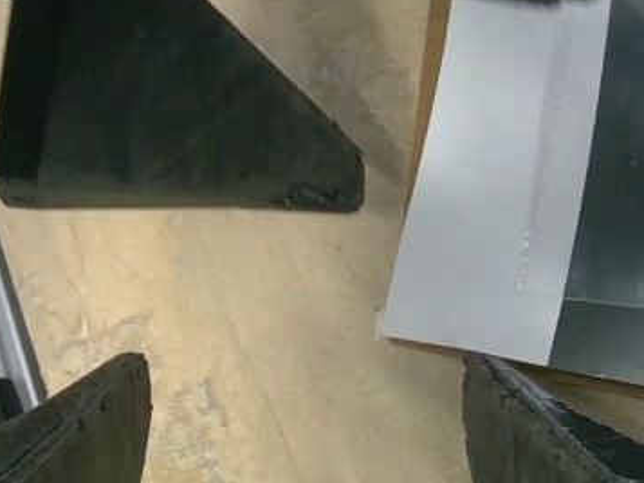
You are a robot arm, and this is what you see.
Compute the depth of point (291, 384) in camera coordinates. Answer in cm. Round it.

21

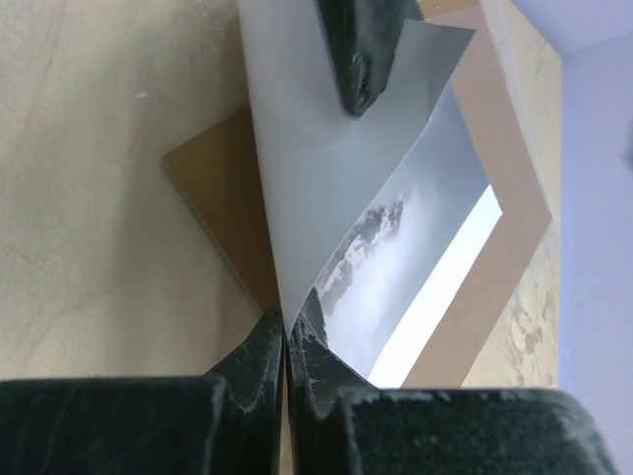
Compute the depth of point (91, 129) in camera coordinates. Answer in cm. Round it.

20

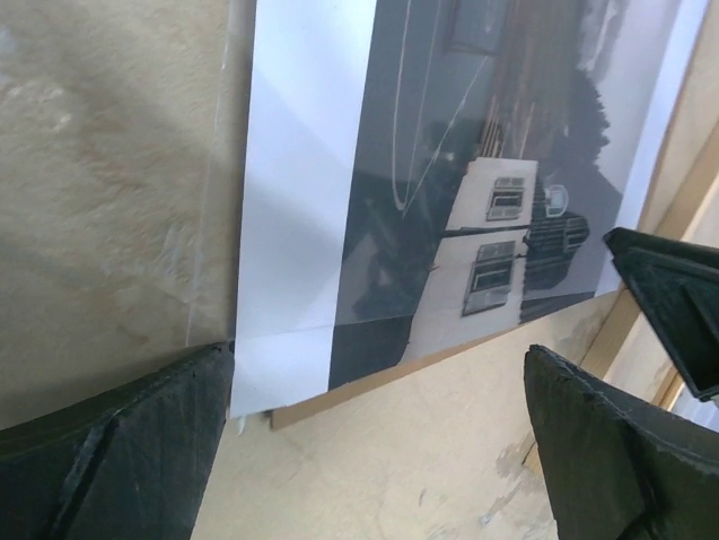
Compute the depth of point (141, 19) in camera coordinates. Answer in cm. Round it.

11

